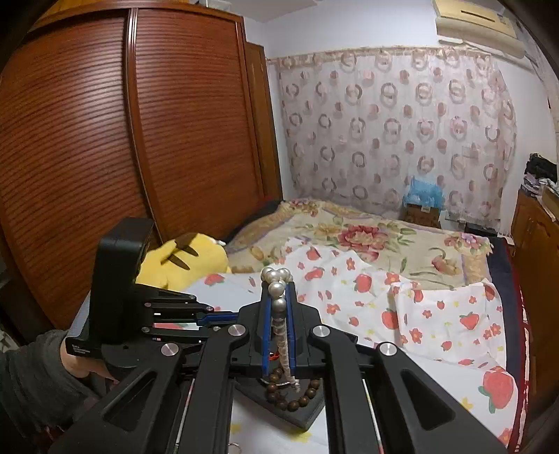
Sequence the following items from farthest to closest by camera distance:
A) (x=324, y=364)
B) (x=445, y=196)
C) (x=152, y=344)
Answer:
(x=445, y=196) > (x=152, y=344) > (x=324, y=364)

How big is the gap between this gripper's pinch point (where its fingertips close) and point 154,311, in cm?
12.7

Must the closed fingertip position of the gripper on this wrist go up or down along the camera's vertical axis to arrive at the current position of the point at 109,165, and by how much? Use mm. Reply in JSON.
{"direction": "up", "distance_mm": 318}

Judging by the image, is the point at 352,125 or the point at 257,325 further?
the point at 352,125

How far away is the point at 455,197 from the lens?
4.552ft

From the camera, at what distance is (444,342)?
0.43 m

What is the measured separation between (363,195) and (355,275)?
1.37 m

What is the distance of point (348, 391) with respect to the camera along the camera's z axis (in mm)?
49

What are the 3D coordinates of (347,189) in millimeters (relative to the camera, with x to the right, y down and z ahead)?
(681, -454, 2023)

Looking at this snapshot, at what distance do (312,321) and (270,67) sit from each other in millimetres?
2521

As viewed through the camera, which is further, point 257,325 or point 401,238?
point 401,238

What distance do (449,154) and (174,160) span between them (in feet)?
6.50

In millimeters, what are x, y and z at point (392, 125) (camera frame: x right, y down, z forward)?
(978, -949, 1482)

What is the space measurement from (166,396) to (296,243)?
1032 mm

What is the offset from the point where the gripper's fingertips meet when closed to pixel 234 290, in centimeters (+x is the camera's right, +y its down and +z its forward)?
(-9.2, 7.7, 30.6)

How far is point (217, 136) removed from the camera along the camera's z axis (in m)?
1.01

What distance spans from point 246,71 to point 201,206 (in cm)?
86.5

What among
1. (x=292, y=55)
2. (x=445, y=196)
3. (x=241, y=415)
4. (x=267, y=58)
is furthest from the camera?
(x=267, y=58)

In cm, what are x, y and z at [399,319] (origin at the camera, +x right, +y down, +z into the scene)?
(35.5, 24.6, 52.3)

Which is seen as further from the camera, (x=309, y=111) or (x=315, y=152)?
(x=315, y=152)

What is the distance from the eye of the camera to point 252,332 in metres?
0.08

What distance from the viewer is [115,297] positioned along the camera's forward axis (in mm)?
101

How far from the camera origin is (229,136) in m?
1.08

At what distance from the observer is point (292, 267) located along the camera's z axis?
876mm

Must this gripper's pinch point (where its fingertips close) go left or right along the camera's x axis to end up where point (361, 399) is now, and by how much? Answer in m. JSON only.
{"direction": "right", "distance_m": 0.023}

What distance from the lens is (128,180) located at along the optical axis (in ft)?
2.38

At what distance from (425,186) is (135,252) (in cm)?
200.5
